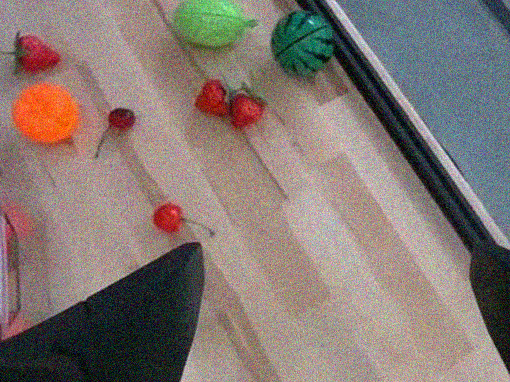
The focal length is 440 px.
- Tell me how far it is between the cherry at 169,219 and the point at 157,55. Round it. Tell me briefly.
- Roughly 18 cm.
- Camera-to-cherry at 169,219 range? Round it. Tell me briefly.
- Roughly 40 cm.
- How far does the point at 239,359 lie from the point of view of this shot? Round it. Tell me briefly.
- 38 cm from the camera.
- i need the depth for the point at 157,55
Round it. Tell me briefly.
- About 46 cm from the camera.
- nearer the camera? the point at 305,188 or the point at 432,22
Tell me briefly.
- Going with the point at 305,188.
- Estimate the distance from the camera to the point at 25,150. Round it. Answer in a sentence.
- It's about 43 cm away.
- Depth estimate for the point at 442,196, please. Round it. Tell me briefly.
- Approximately 42 cm.
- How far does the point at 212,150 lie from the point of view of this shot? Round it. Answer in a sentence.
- I'd say 44 cm.
